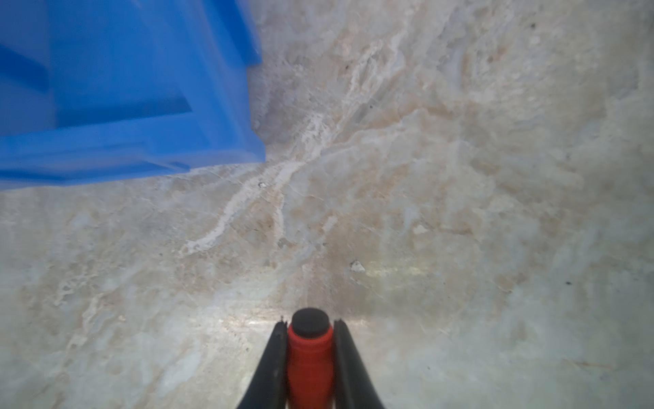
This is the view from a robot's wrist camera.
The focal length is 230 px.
The point at (316, 373) — depth? [centimetres] Number only.
Answer: 7.6
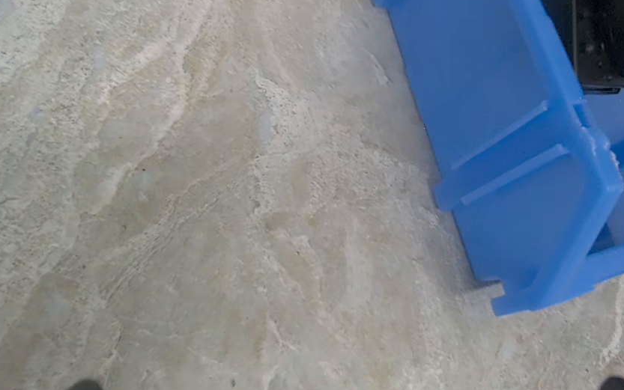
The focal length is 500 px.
The point at (222, 220) — depth? [centimetres] Number only.
Answer: 24.8
